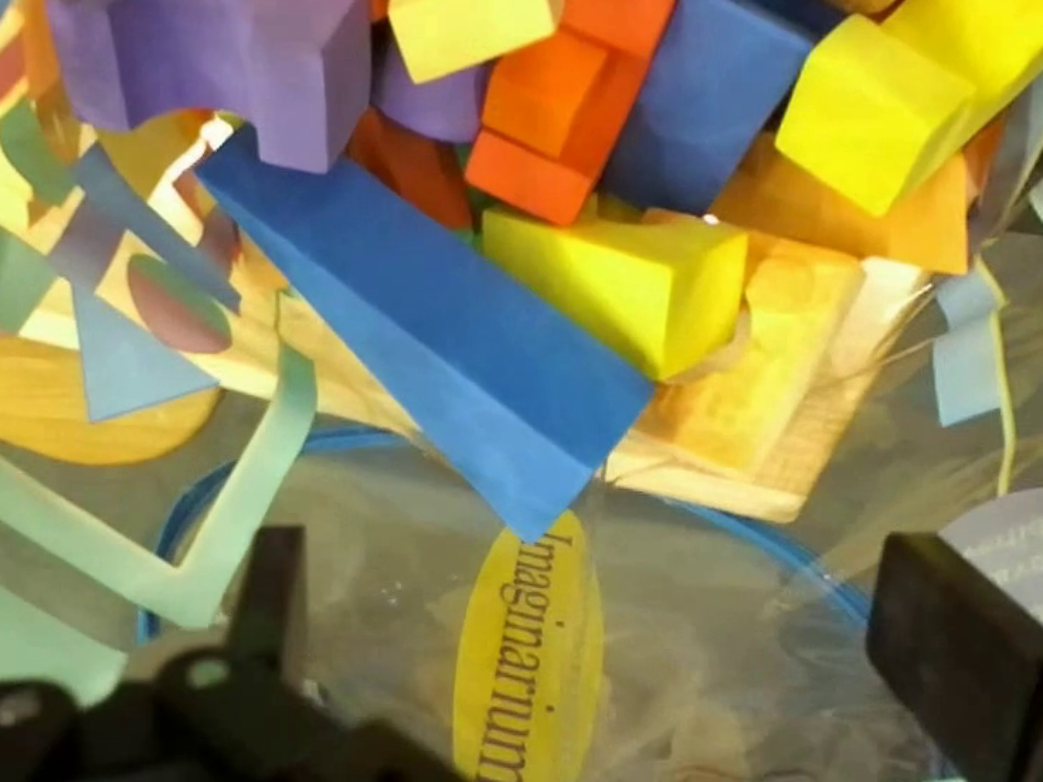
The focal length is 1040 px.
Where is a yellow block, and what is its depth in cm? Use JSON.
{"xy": [621, 279], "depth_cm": 29.6}
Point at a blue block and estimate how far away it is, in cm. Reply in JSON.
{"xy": [424, 332], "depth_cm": 29.8}
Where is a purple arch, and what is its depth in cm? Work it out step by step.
Pixel: (217, 34)
Opposite edges: (50, 23), (370, 79)
Span in pixels = √((370 − 50)² + (79 − 23)²) = 325 px
True span ≈ 8.3 cm
Depth = focal length × true span ÷ span in pixels = 1040 × 8.3 ÷ 325 = 26.6 cm
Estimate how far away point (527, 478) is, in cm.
30.5
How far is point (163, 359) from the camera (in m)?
0.29
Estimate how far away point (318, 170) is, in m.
0.29
